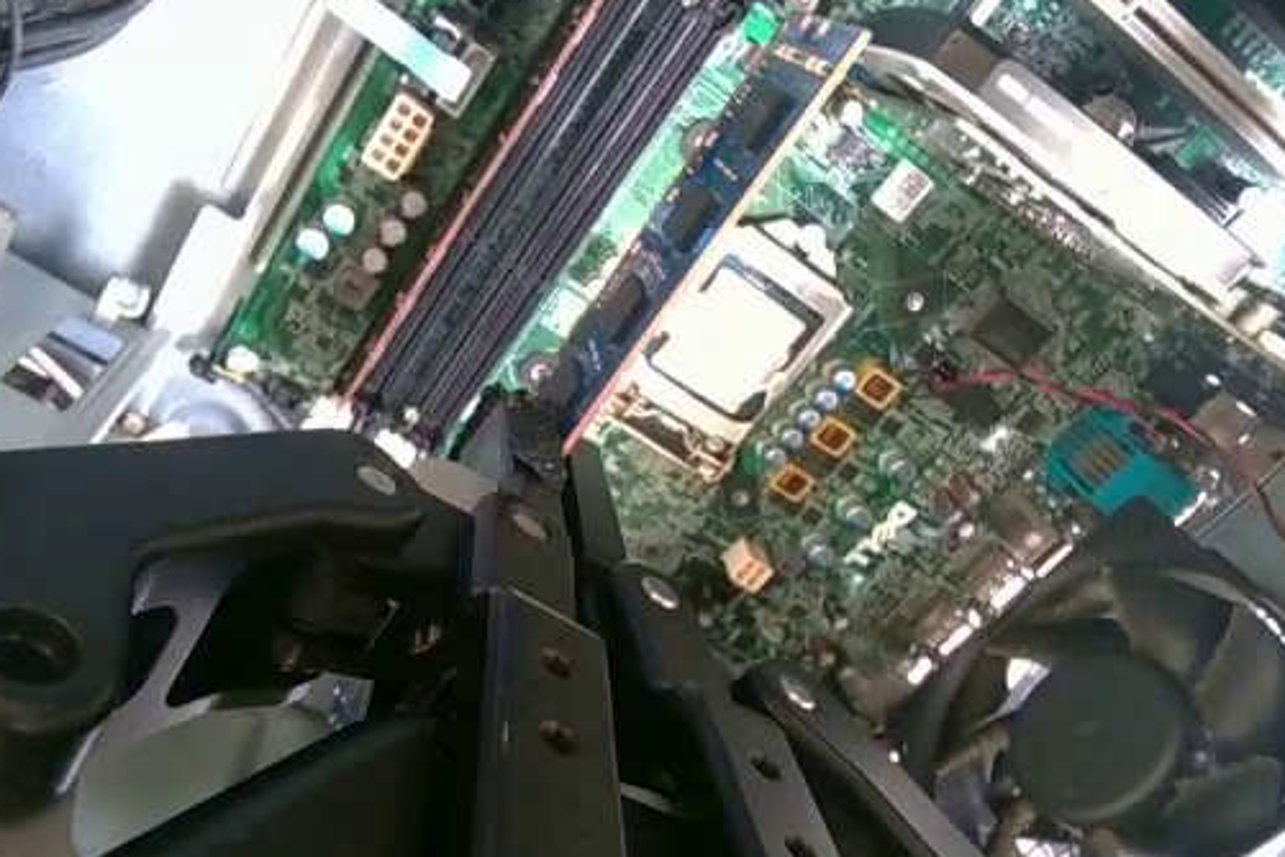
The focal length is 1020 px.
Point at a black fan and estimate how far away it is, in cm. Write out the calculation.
Pixel: (1155, 740)
Endpoints: (1028, 836), (1260, 603)
Span in pixels = √((1260 - 1028)² + (836 - 603)²) = 329 px
Real span ≈ 7.2 cm
Depth = focal length × real span / span in pixels = 1020 × 7.2 / 329 = 22.3 cm
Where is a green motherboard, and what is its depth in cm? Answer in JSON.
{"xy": [888, 501], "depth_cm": 31.4}
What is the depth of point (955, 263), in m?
0.276
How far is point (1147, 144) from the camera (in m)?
0.260
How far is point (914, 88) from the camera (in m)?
0.210
